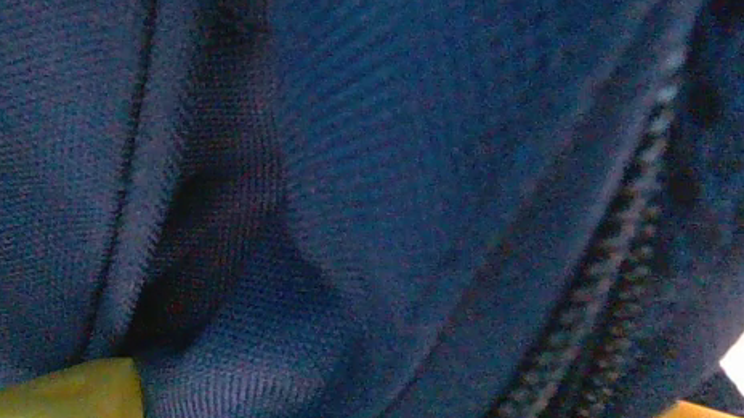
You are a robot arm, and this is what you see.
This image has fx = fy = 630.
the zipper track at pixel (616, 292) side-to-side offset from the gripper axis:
Right 29 mm.
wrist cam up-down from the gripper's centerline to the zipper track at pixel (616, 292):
Up 34 mm.
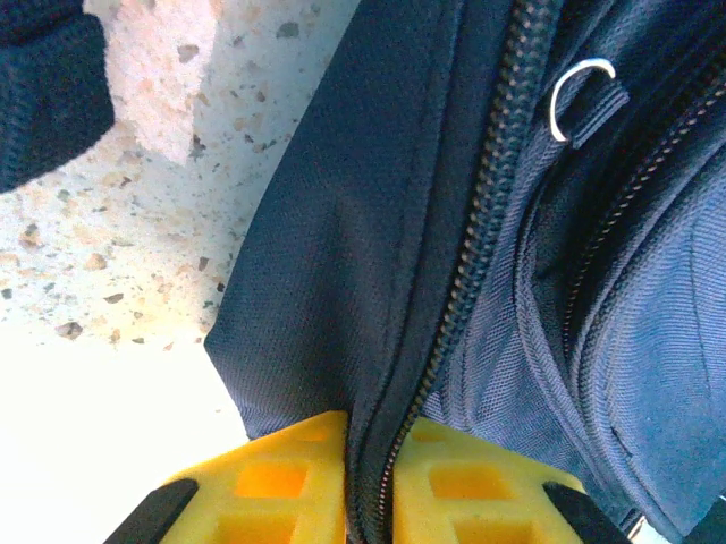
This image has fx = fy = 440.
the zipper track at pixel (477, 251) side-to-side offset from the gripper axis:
Right 14 mm.
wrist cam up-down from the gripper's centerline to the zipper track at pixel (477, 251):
Up 50 mm.
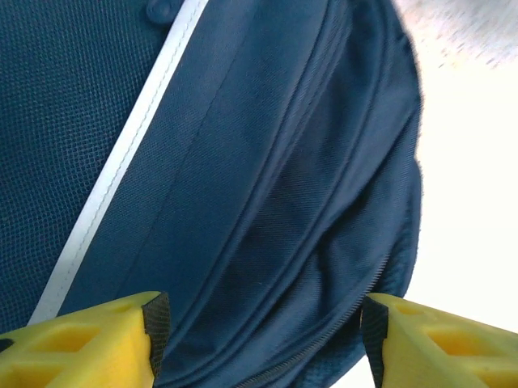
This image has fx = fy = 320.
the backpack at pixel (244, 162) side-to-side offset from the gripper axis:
Left 9 mm.
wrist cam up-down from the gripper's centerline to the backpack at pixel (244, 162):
Up 24 mm.
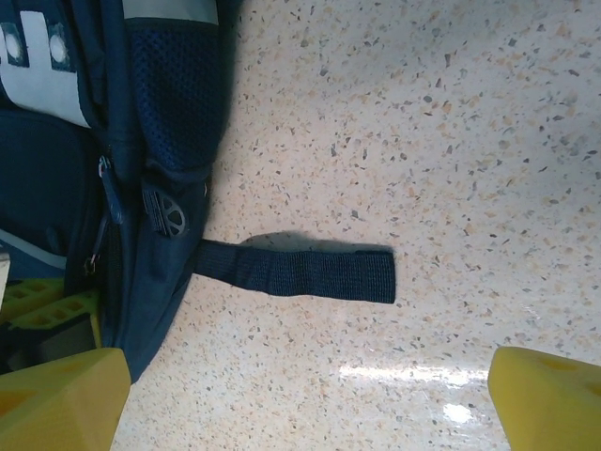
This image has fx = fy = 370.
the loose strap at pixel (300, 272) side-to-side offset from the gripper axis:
Left 2 mm.
